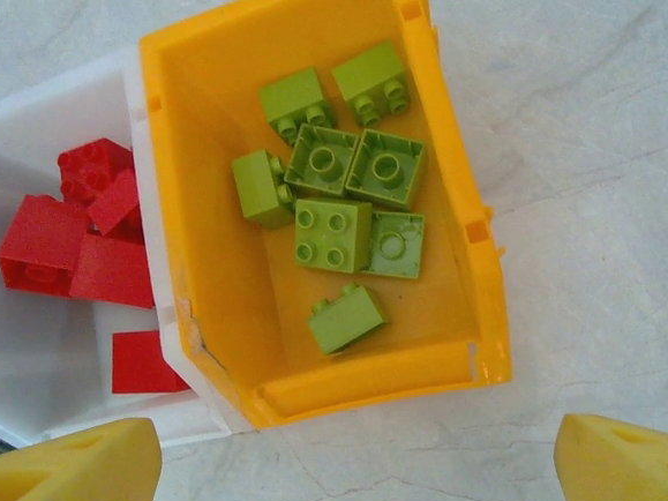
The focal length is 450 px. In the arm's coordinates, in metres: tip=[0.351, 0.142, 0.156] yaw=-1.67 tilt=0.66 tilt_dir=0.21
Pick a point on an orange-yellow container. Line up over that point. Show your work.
Orange-yellow container: at (245, 299)
Where the gripper would land: (412, 390)
Gap right in the picture ≈ -0.076 m
Gap up in the picture ≈ 0.041 m
Picture right, in the arm's axes = (cos(yaw), sin(yaw)) = (cos(-1.67), sin(-1.67)) = (-0.099, -0.995)
Picture up, in the arm's axes = (-sin(yaw), cos(yaw)) = (0.995, -0.099)
Move = gap right * picture right + gap up * picture up = -0.076 * (-0.099, -0.995) + 0.041 * (0.995, -0.099) = (0.048, 0.072) m
Goal = tip + move = (0.351, 0.142) + (0.048, 0.072) = (0.399, 0.214) m
Length of the move = sqrt(0.048^2 + 0.072^2) = 0.087 m
Already lined up (within 0.02 m)? 0.087 >= 0.02, so no
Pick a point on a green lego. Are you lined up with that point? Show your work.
Green lego: at (339, 322)
Where the gripper would land: (412, 390)
Gap right in the picture ≈ -0.032 m
Gap up in the picture ≈ 0.029 m
Picture right, in the arm's axes = (cos(yaw), sin(yaw)) = (cos(-1.67), sin(-1.67)) = (-0.099, -0.995)
Picture up, in the arm's axes = (-sin(yaw), cos(yaw)) = (0.995, -0.099)
Move = gap right * picture right + gap up * picture up = -0.032 * (-0.099, -0.995) + 0.029 * (0.995, -0.099) = (0.032, 0.029) m
Goal = tip + move = (0.351, 0.142) + (0.032, 0.029) = (0.383, 0.171) m
Length of the move = sqrt(0.032^2 + 0.029^2) = 0.043 m
Lined up (within 0.02 m)? 0.043 >= 0.02, so no
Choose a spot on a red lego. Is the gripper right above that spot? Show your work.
Red lego: at (142, 371)
Where the gripper would land: (412, 390)
Gap right in the picture ≈ -0.138 m
Gap up in the picture ≈ 0.007 m
Picture right, in the arm's axes = (cos(yaw), sin(yaw)) = (cos(-1.67), sin(-1.67)) = (-0.099, -0.995)
Picture up, in the arm's axes = (-sin(yaw), cos(yaw)) = (0.995, -0.099)
Move = gap right * picture right + gap up * picture up = -0.138 * (-0.099, -0.995) + 0.007 * (0.995, -0.099) = (0.021, 0.137) m
Goal = tip + move = (0.351, 0.142) + (0.021, 0.137) = (0.372, 0.279) m
Length of the move = sqrt(0.021^2 + 0.137^2) = 0.139 m
Lined up (within 0.02 m)? 0.139 >= 0.02, so no
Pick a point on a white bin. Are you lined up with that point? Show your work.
White bin: at (47, 343)
Where the gripper would land: (412, 390)
Gap right in the picture ≈ -0.196 m
Gap up in the picture ≈ 0.022 m
Picture right, in the arm's axes = (cos(yaw), sin(yaw)) = (cos(-1.67), sin(-1.67)) = (-0.099, -0.995)
Picture up, in the arm's axes = (-sin(yaw), cos(yaw)) = (0.995, -0.099)
Move = gap right * picture right + gap up * picture up = -0.196 * (-0.099, -0.995) + 0.022 * (0.995, -0.099) = (0.041, 0.193) m
Goal = tip + move = (0.351, 0.142) + (0.041, 0.193) = (0.392, 0.335) m
Length of the move = sqrt(0.041^2 + 0.193^2) = 0.197 m
Lined up (within 0.02 m)? 0.197 >= 0.02, so no
